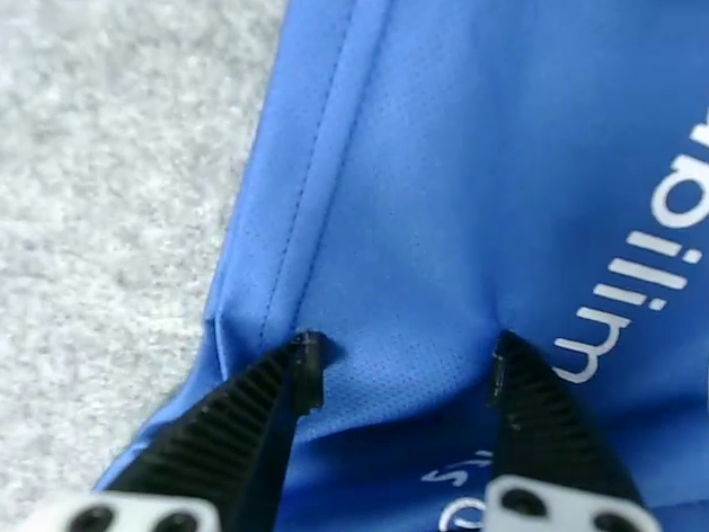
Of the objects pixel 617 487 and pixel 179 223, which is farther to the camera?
pixel 179 223

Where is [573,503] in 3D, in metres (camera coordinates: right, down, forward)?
(0.030, 0.033, 0.073)

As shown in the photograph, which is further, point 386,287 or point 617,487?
point 386,287

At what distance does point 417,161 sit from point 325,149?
18 millimetres

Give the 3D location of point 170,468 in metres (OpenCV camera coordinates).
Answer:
(-0.030, 0.033, 0.084)

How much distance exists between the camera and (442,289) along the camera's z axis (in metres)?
0.11

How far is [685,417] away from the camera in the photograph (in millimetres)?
120

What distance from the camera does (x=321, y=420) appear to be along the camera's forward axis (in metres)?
0.12

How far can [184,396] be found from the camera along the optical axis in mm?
123

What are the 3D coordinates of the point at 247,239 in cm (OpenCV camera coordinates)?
(-2.2, -0.5, 10.3)

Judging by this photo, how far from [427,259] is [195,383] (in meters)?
0.06

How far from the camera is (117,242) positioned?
0.11m

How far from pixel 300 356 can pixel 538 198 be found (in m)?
0.06

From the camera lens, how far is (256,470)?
8.5cm

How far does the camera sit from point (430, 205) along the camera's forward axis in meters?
0.10

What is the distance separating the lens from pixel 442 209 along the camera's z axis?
10.1 centimetres

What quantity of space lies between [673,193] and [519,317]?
0.125ft

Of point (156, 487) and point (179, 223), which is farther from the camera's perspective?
point (179, 223)

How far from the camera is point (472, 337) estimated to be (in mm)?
114

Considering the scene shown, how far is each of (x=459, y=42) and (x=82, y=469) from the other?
0.14 metres

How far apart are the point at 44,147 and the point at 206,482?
2.74 inches
